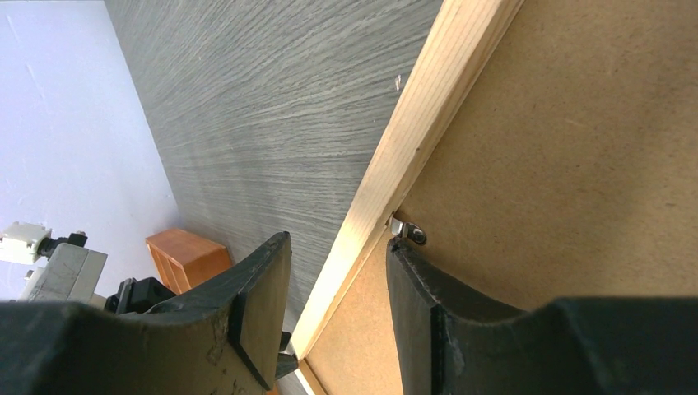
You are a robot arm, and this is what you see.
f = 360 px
The fingertips would come level with the wood strip at x=471, y=24 after a forward move of 0.8 centimeters.
Measured against the claw, the wood strip at x=471, y=24 lies right.
From the hand's current position, the metal clip is to the right.
